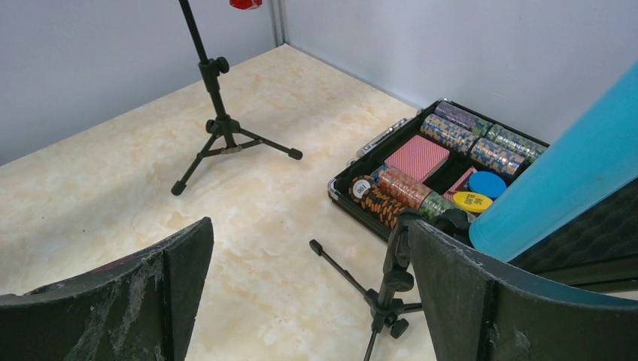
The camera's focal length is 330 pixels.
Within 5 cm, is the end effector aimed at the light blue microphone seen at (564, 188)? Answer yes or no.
no
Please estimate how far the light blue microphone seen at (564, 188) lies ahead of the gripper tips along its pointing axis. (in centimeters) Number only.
1.4
